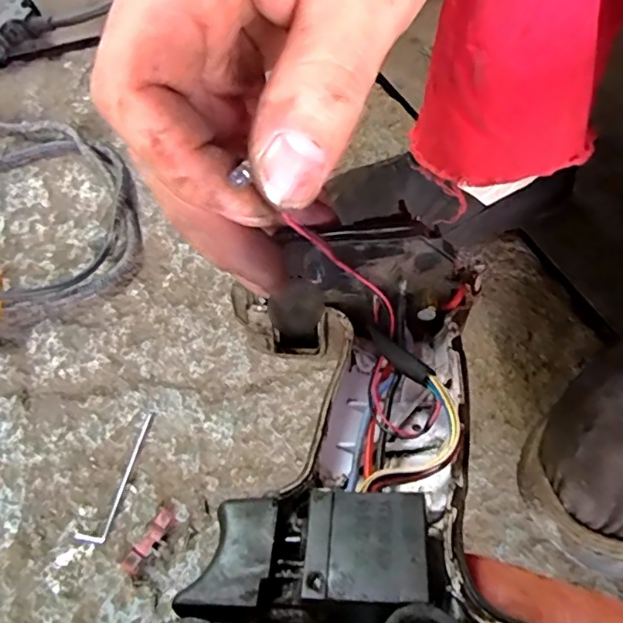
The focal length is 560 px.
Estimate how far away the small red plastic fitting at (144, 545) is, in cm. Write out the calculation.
Endpoints: (172, 508), (126, 572)
True size ~ 4.8 cm
Size in pixels = sqrt((172 - 126)**2 + (572 - 508)**2) = 79 px
Depth = focal length * true size / size in pixels = 560 * 4.8 / 79 = 34.0 cm
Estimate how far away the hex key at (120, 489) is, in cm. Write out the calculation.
Endpoints: (154, 414), (76, 541)
True size ~ 9.7 cm
Size in pixels = sqrt((154 - 76)**2 + (541 - 414)**2) = 149 px
Depth = focal length * true size / size in pixels = 560 * 9.7 / 149 = 36.5 cm
